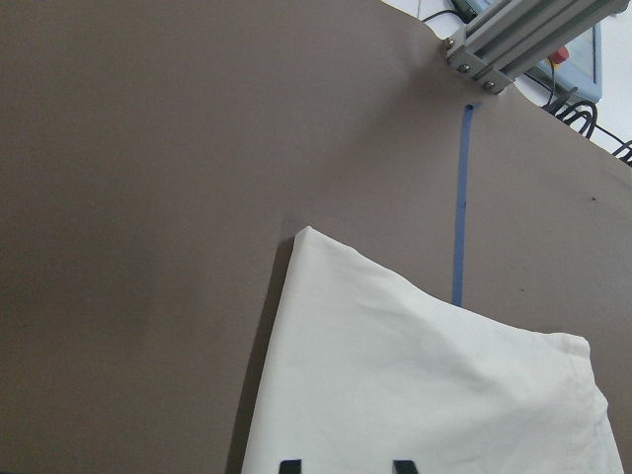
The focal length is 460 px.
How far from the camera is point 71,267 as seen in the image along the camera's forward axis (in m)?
0.230

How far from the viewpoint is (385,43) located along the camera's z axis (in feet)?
1.300

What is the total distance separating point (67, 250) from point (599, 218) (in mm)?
496

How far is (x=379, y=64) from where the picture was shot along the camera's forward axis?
1.264 ft

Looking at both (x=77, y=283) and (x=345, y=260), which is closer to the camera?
(x=77, y=283)

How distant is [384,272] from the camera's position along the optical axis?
0.324 metres

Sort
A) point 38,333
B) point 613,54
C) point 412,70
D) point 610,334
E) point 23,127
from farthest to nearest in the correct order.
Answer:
point 613,54
point 610,334
point 412,70
point 23,127
point 38,333

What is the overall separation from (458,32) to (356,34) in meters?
0.105

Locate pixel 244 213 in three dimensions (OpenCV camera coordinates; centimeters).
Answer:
(-4.5, -1.6, 28.5)

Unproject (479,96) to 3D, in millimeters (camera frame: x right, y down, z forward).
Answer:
(156, -137, 439)

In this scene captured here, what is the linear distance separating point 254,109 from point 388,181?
0.375 feet

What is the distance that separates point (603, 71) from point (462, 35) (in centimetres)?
52.9

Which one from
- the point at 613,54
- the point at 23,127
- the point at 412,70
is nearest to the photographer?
the point at 23,127

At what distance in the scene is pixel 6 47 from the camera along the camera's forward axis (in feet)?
0.804

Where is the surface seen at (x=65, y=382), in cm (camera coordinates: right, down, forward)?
(-11.8, 6.7, 21.5)

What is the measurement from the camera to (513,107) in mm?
463

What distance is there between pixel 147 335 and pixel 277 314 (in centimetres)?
7.5

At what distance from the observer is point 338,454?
267 mm

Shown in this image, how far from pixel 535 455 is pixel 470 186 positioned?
216 mm

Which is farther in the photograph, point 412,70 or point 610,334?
point 610,334

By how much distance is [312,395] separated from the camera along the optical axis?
0.886 feet

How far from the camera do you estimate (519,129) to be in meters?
0.459

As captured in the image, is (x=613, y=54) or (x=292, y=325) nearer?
(x=292, y=325)
